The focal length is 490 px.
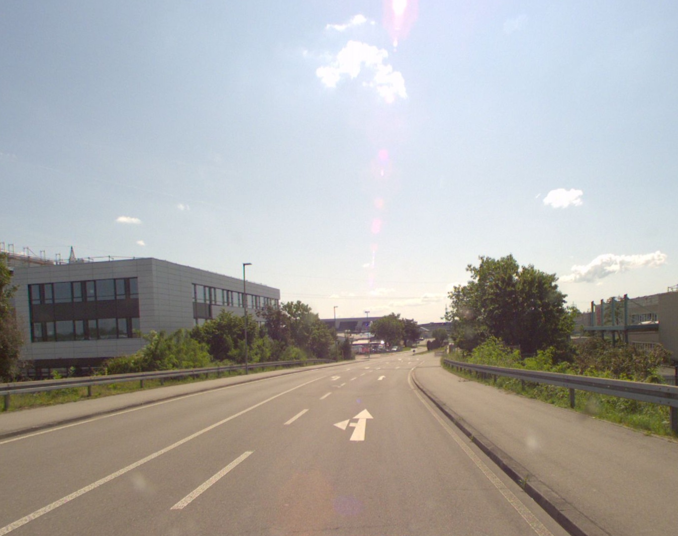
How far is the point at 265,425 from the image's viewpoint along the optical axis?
10.2m

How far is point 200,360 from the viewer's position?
2946 centimetres

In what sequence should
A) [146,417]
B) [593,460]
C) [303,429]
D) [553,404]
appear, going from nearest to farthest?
[593,460] → [303,429] → [553,404] → [146,417]

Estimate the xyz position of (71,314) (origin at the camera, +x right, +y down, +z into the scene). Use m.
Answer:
(-30.23, 5.44, 56.57)

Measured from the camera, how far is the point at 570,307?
3681 centimetres

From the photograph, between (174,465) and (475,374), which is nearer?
(174,465)

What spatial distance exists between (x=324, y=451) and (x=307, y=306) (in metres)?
57.1

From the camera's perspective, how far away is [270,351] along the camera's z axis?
45.0 m

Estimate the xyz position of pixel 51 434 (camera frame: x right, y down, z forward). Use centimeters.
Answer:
(-578, 330, 962)

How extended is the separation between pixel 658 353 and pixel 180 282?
51270 mm

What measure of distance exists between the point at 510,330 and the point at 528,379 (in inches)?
649

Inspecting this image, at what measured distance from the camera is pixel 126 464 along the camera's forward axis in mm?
6550

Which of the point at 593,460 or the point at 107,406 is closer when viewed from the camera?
the point at 593,460

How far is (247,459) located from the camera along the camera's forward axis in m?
6.77

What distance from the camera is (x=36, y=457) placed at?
7.36 meters

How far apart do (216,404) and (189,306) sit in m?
49.3

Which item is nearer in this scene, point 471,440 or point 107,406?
point 471,440

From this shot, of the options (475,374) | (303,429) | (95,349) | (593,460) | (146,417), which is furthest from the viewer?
(95,349)

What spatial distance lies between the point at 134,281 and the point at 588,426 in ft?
175

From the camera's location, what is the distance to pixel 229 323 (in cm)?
4163

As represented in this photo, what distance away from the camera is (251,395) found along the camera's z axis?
17.5 metres

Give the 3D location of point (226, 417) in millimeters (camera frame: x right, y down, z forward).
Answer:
(-2713, 3564, 11448)

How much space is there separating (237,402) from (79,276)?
1916 inches
